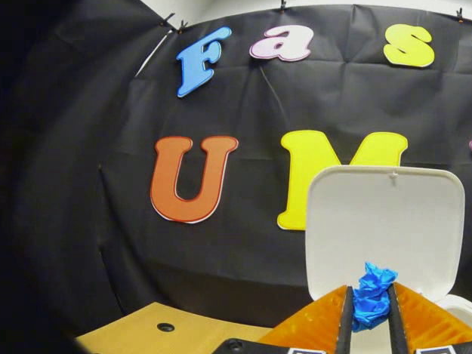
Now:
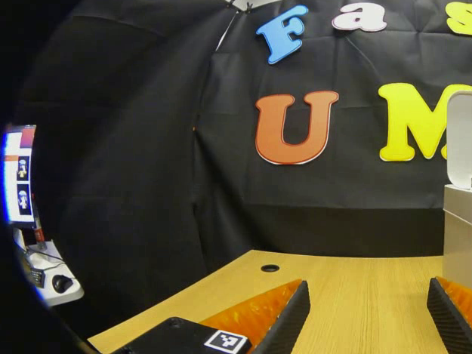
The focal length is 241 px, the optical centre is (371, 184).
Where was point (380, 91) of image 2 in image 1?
[284, 141]
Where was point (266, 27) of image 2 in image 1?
[187, 52]
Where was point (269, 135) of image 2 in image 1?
[164, 185]
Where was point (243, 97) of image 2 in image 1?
[146, 135]
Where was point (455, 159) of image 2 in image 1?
[319, 261]
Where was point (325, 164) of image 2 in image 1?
[216, 226]
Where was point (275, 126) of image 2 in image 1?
[170, 175]
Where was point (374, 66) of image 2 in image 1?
[282, 106]
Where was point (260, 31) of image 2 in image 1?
[180, 56]
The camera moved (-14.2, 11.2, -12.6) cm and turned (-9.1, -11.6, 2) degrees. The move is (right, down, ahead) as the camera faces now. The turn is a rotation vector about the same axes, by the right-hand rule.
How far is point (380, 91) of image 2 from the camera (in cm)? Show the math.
Match in image 1: (284, 141)
Lens distortion: too large to triangulate
Estimated depth ~ 70.8 cm
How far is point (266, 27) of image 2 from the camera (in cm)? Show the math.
Match in image 1: (187, 52)
Lens distortion: too large to triangulate
Estimated depth ~ 70.9 cm
